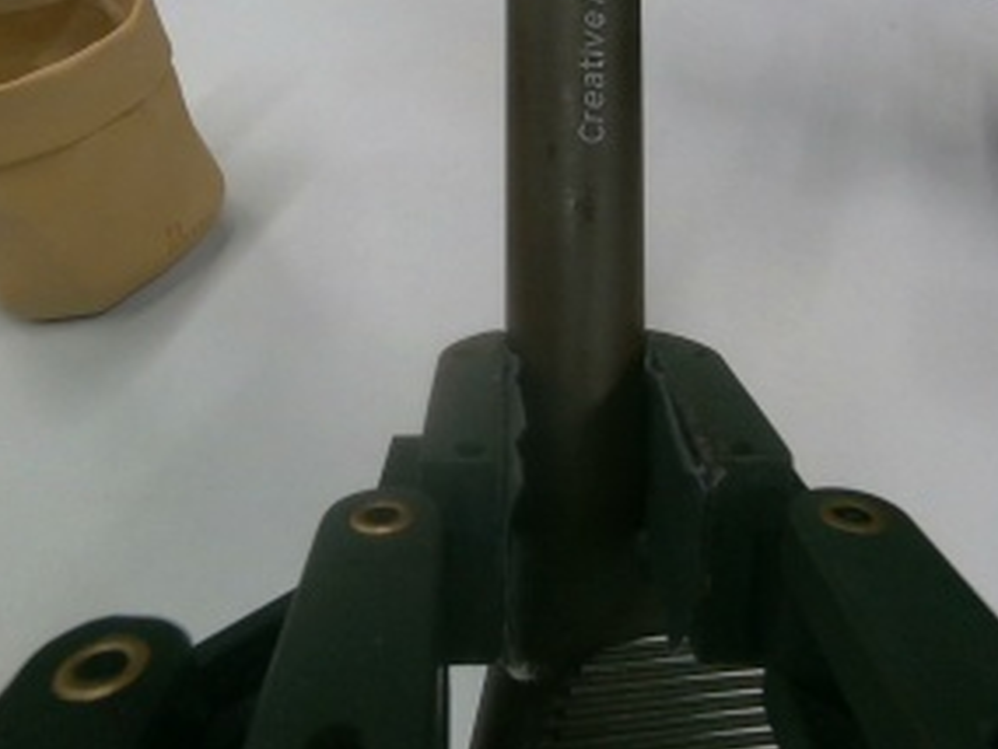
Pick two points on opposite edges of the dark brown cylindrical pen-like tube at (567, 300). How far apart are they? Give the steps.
Real size ≈ 1.5 cm
Opposite edges: (509, 300), (642, 300)
Apparent size = 642 - 509 = 133 px
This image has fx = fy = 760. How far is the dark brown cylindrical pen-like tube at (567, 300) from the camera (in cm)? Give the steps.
Distance = focal length · real size / apparent size = 760 · 1.5 / 133 = 8.6 cm
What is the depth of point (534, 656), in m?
0.084
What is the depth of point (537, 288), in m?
0.083
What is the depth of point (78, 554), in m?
0.181
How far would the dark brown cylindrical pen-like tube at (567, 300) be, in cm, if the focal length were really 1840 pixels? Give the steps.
Distance = focal length · real size / apparent size = 1840 · 1.5 / 133 = 20.8 cm
